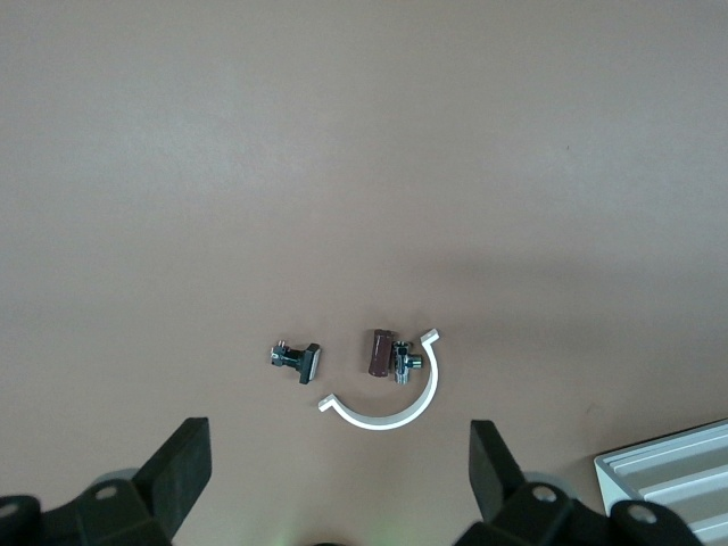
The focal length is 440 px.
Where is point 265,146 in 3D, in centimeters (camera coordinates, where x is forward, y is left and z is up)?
(57.6, 13.3, 17.2)

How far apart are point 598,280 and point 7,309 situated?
2.712 ft

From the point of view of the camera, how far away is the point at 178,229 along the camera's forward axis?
1.940 feet

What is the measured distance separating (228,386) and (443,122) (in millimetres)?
472

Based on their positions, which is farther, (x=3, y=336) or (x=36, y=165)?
(x=3, y=336)

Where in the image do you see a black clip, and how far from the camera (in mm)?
(299,361), 608 mm

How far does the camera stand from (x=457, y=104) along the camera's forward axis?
0.575 meters

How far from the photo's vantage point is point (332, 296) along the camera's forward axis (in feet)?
2.018

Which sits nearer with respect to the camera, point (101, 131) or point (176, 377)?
point (101, 131)

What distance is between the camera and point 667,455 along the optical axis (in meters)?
0.654

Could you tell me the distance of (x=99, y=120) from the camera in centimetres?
56.3

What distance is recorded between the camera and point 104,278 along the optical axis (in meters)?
0.599

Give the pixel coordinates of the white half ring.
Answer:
(388, 423)

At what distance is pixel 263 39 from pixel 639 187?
0.539m

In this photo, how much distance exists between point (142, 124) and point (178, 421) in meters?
0.415

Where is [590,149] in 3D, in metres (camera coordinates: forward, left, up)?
(0.592, -0.302, 0.174)

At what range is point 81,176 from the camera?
0.574 meters

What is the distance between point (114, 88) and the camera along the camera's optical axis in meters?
0.556

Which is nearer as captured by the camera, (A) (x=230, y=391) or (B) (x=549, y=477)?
(A) (x=230, y=391)
